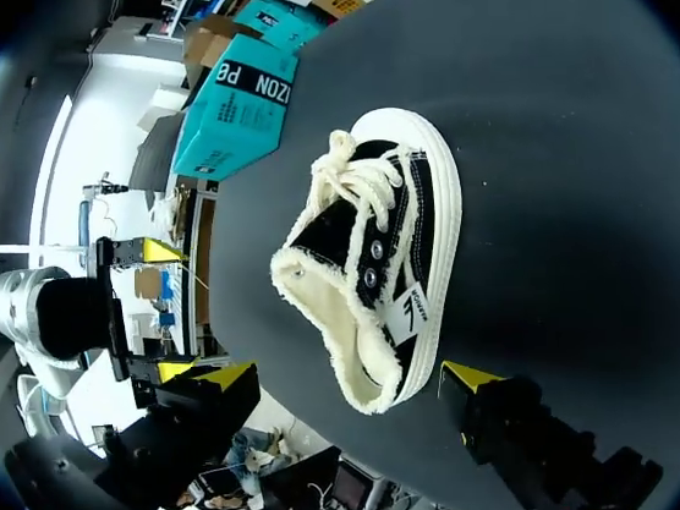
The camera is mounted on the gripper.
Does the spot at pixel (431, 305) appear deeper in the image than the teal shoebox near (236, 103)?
no
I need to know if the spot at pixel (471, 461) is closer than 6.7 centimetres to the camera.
no
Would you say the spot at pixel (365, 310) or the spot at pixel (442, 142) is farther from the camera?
the spot at pixel (442, 142)
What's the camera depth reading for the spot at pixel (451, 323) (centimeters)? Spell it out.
nineteen centimetres
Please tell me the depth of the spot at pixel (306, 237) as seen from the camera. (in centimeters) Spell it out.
fifteen centimetres
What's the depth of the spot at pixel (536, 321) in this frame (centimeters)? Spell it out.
fourteen centimetres
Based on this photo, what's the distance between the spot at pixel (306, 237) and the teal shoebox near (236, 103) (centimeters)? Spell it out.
thirty-five centimetres
